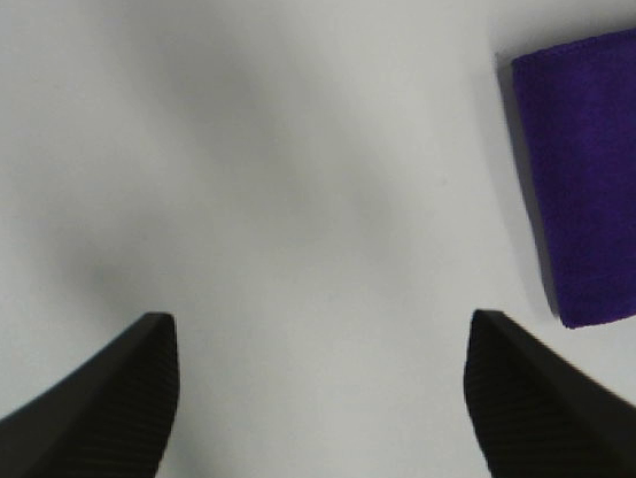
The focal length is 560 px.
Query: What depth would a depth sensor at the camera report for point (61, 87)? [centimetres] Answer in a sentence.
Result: The depth is 22.9 centimeters.
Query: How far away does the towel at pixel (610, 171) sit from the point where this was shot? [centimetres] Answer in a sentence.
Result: It's about 26.4 centimeters away.
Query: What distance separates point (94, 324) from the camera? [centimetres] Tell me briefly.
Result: Depth: 23.7 centimeters.
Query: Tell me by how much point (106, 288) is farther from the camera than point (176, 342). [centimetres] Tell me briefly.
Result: About 11.5 centimeters.
